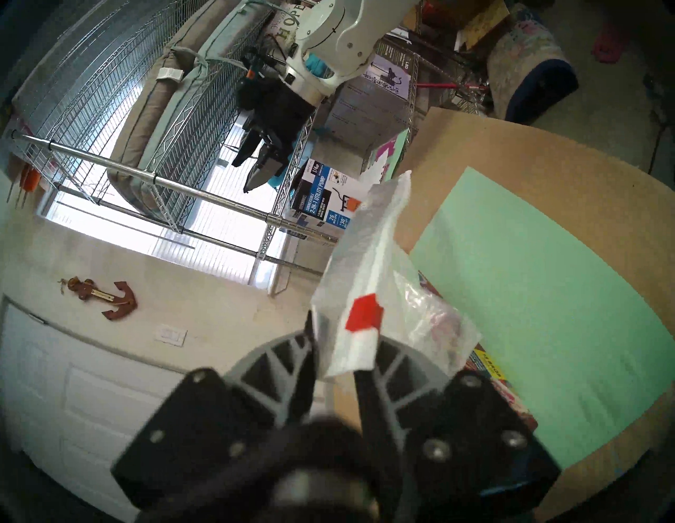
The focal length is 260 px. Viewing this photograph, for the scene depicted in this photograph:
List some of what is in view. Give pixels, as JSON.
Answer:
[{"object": "red slider", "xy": [363, 314]}]

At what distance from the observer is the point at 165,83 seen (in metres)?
0.731

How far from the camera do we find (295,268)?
3.977 feet

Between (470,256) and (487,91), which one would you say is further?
(487,91)

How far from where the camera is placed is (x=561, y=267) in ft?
0.503

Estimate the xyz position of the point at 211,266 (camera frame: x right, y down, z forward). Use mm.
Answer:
(-586, 23, 1161)

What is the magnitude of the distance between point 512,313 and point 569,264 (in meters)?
0.055

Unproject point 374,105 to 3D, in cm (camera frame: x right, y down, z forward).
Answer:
(18.9, -78.4, 121.1)

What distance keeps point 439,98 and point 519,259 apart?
81.89 inches

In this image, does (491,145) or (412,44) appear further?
(412,44)

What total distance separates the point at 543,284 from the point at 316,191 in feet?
2.540

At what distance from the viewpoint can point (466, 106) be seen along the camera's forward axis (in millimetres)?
1503

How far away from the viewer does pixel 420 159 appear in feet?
1.400

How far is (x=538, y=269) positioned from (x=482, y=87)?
180.1cm

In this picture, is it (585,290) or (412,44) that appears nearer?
(585,290)

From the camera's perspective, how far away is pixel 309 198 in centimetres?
84.8

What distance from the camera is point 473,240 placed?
9.72 inches

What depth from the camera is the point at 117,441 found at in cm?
82.2
